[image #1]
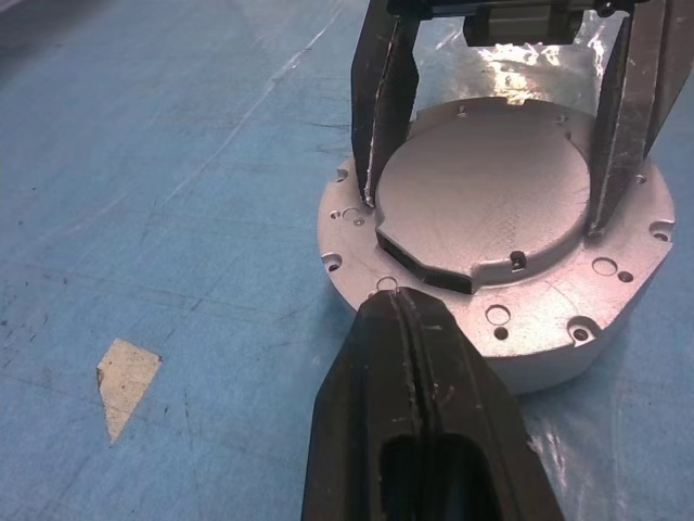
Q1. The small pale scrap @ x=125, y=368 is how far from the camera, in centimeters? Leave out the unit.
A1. 14.7

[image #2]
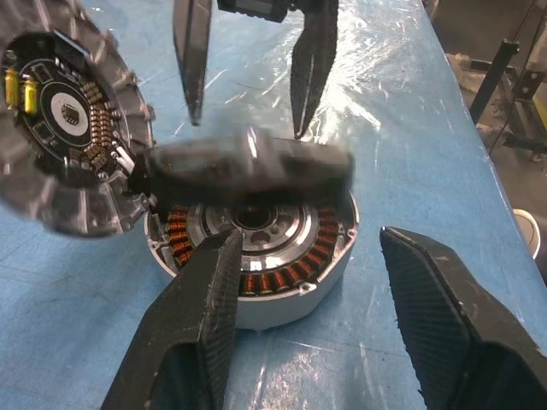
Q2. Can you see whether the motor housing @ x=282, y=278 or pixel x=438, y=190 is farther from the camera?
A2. pixel x=438, y=190

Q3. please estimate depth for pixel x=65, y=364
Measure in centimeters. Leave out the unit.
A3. 12.7

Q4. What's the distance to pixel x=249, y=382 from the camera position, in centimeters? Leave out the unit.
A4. 12.4

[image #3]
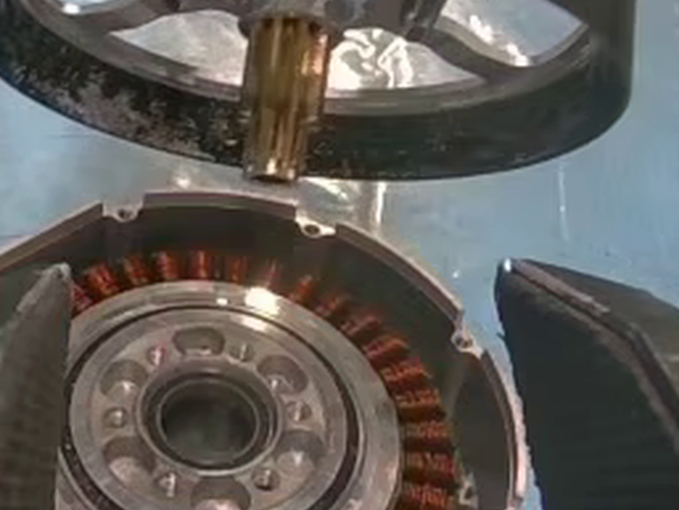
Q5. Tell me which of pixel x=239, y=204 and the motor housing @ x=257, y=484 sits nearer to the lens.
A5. motor housing @ x=257, y=484

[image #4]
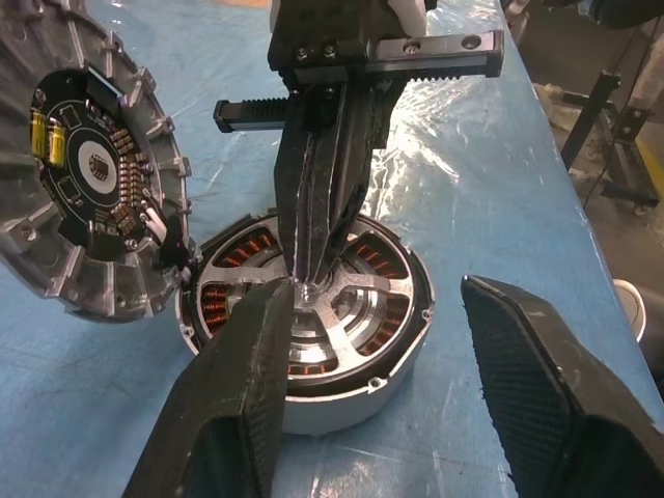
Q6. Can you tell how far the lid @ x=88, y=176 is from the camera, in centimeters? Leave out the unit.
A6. 11.6

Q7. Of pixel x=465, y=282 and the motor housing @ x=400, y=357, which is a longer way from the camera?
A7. motor housing @ x=400, y=357

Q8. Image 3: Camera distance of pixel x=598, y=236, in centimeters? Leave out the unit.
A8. 25.2

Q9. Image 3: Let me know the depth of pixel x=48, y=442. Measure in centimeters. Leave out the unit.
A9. 9.2

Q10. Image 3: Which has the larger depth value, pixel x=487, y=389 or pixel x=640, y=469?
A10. pixel x=487, y=389

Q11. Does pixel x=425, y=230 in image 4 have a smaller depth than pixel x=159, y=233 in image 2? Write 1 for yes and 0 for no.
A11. 0

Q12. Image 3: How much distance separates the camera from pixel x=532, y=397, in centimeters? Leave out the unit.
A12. 10.4

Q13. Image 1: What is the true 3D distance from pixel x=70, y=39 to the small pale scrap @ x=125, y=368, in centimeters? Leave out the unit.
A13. 34.3

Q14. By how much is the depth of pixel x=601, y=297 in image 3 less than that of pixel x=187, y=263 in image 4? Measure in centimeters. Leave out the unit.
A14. 5.2

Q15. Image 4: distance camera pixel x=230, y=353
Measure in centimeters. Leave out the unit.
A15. 7.1

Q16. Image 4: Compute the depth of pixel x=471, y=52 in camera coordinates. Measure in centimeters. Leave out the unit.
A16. 13.0

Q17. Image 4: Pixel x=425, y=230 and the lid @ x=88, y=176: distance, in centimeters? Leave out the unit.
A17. 16.7

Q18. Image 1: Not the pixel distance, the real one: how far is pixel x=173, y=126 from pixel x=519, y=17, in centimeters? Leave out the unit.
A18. 18.7

